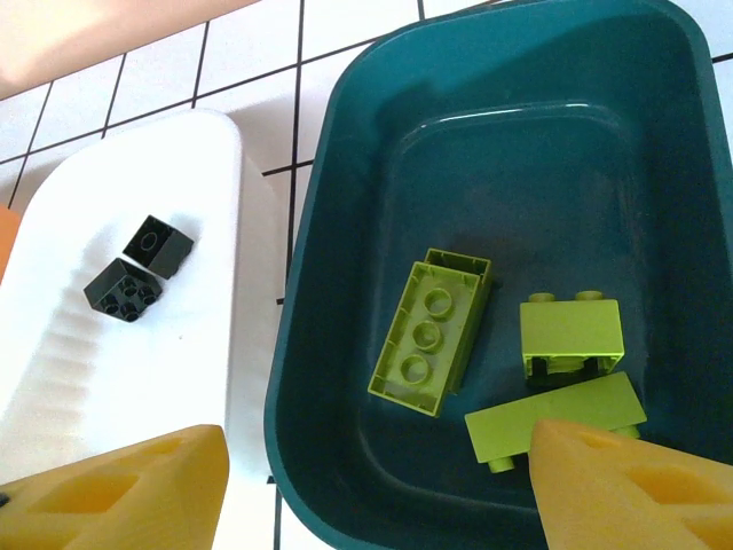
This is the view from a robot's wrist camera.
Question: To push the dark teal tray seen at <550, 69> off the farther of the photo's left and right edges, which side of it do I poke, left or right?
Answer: right

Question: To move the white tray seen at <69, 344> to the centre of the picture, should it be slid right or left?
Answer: right

